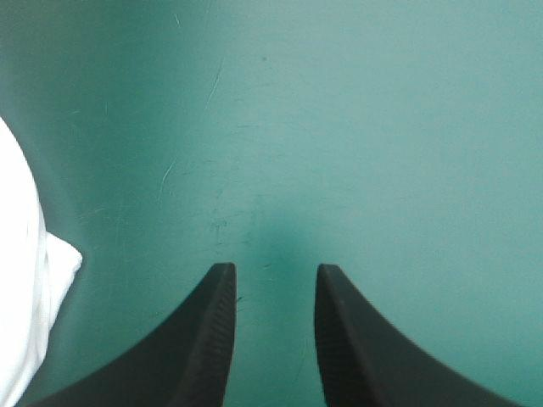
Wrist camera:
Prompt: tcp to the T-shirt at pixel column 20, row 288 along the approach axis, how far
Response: 15.4 cm

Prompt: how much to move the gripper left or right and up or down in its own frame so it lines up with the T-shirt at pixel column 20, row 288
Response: 18.1 cm to the left, 10.5 cm down

